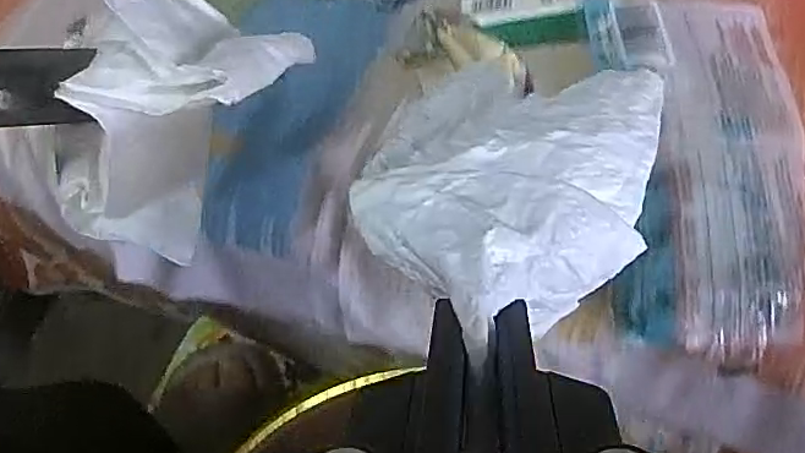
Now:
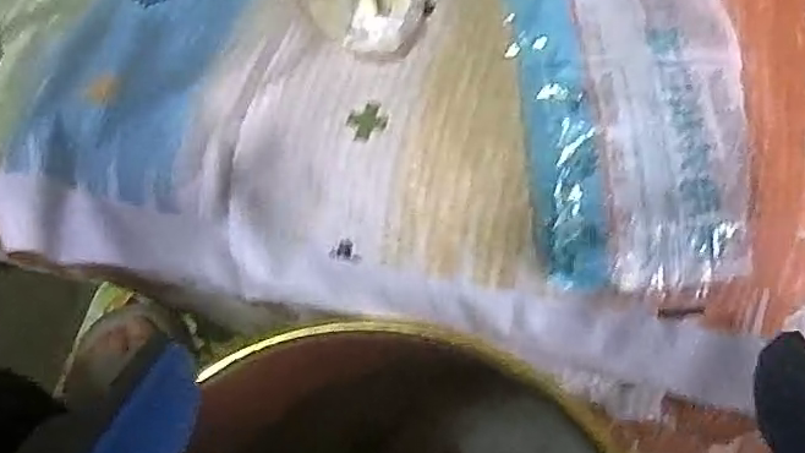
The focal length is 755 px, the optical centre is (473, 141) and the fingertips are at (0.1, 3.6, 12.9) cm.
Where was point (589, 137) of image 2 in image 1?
[666, 213]
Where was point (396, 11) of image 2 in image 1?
[501, 92]
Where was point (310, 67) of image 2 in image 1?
[419, 139]
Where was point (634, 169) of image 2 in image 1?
[703, 243]
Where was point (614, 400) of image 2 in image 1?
[675, 450]
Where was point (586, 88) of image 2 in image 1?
[666, 171]
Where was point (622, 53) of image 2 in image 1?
[699, 140]
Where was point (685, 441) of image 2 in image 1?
out of view
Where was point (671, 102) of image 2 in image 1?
[740, 185]
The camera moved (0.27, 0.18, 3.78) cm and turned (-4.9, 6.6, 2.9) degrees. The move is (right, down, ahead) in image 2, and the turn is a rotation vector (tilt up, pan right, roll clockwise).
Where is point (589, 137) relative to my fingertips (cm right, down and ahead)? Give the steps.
Same point in image 1: (666, 213)
Lens distortion: too large to triangulate
Estimated depth ~ 26.7 cm
Right of the camera = (x - centre x) * depth / focal length = (589 - 473) * 26.7 / 755 = 4.1 cm
Down from the camera = (y - centre y) * depth / focal length = (137 - 141) * 26.7 / 755 = -0.1 cm
Offset = (right, down, depth) - fingertips = (4.1, -0.1, 26.7) - (0.1, 3.6, 12.9) = (4.0, -3.7, 13.8) cm
Between the fingers? no
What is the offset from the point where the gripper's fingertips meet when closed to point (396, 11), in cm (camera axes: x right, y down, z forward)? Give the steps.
Same point in image 1: (501, 92)
Lens distortion: too large to triangulate
Estimated depth ~ 30.5 cm
Right of the camera = (x - centre x) * depth / focal length = (396 - 473) * 30.5 / 755 = -3.1 cm
Down from the camera = (y - centre y) * depth / focal length = (11 - 141) * 30.5 / 755 = -5.3 cm
Offset = (right, down, depth) - fingertips = (-3.1, -5.3, 30.5) - (0.1, 3.6, 12.9) = (-3.2, -8.9, 17.6) cm
Between the fingers? no
